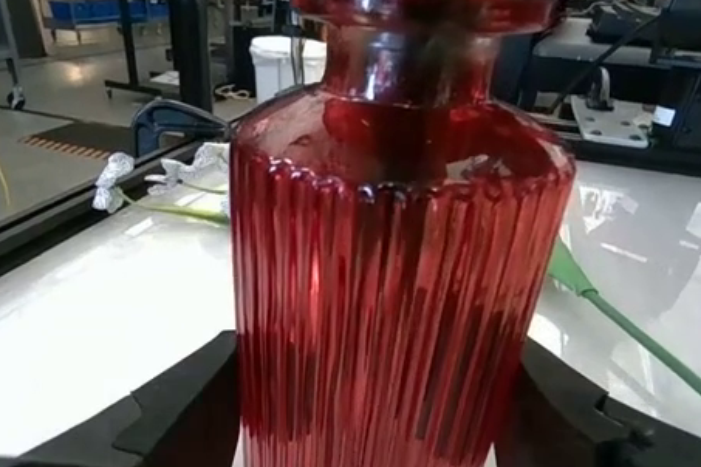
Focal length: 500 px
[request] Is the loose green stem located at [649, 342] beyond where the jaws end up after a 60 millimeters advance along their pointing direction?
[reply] Yes
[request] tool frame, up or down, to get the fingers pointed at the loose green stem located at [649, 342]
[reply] Down
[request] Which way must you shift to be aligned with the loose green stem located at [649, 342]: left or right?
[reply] Right!
